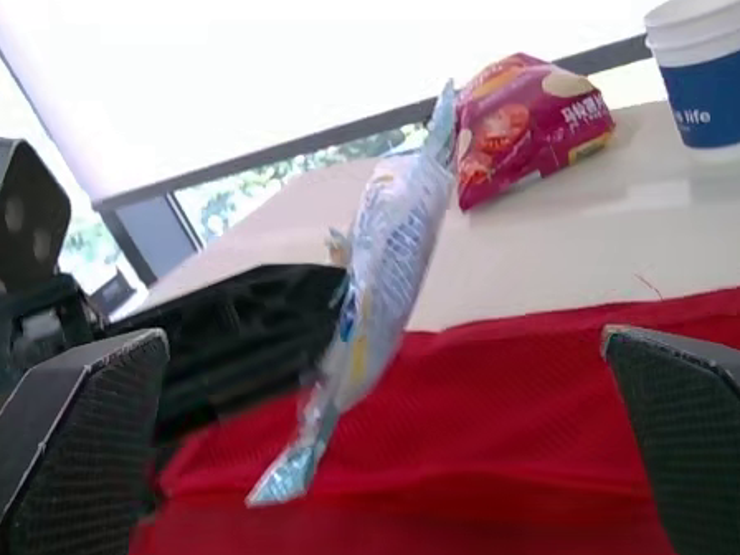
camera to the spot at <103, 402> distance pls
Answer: About 0.076 m.
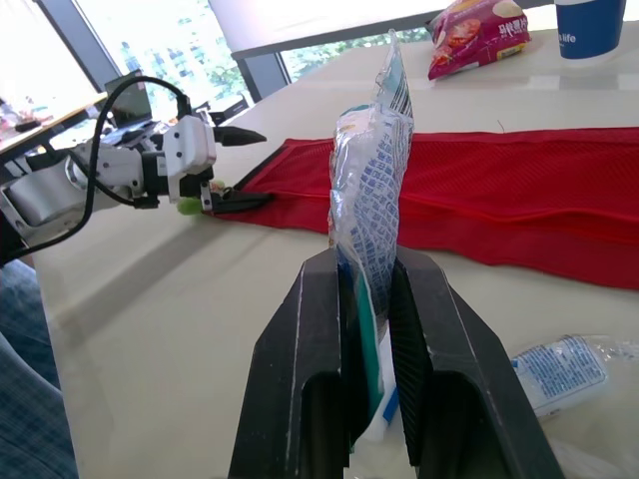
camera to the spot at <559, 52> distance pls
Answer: About 0.500 m.
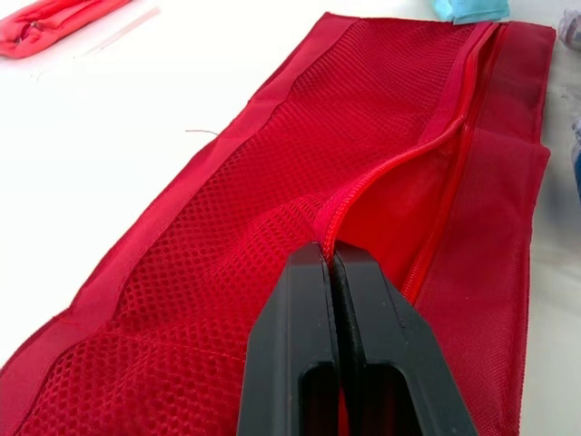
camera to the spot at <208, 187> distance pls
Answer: About 0.153 m.
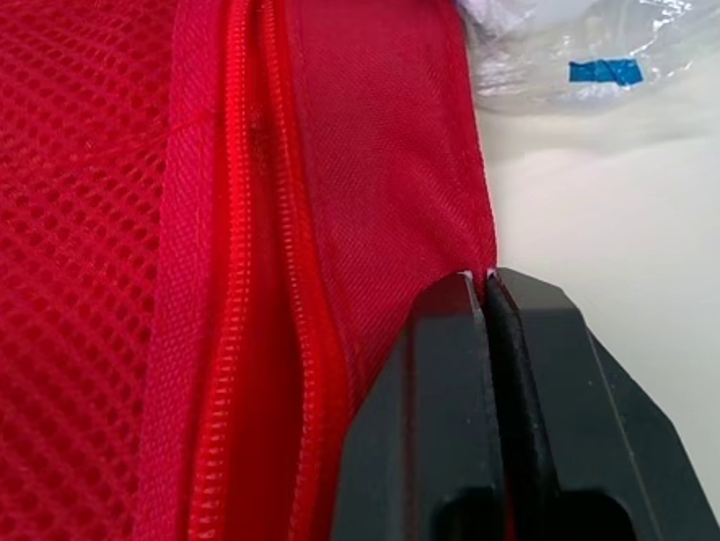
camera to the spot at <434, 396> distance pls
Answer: About 0.065 m.
